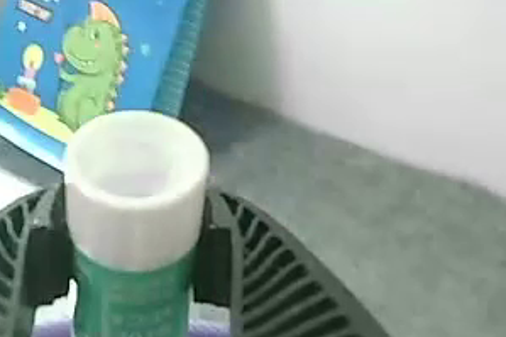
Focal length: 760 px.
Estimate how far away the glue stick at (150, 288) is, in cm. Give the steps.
Real size ≈ 1.8 cm
Opposite edges: (77, 288), (192, 288)
Size in the image = 192 − 77 = 115 px
Distance = focal length × real size ÷ size in the image = 760 × 1.8 ÷ 115 = 11.9 cm
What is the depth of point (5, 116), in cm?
63.0
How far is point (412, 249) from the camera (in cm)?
46.5
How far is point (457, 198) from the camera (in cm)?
49.8
